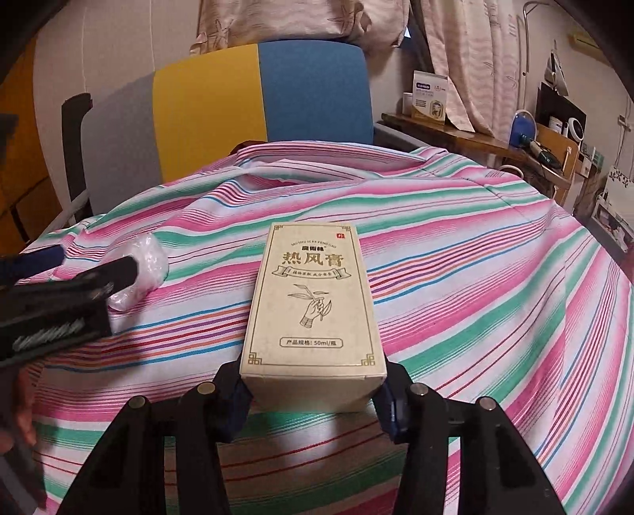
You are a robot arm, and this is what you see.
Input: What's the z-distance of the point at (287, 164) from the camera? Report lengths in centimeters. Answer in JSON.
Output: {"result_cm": 30.1}
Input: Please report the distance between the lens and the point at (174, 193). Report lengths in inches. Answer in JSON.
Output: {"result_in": 10.2}
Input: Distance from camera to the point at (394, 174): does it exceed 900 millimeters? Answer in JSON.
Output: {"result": false}
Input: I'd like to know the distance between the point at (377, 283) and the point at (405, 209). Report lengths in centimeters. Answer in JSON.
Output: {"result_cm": 12.8}
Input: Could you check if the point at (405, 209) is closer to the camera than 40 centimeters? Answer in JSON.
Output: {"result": true}
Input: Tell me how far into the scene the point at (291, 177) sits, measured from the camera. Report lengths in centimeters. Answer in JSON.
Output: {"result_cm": 31.1}
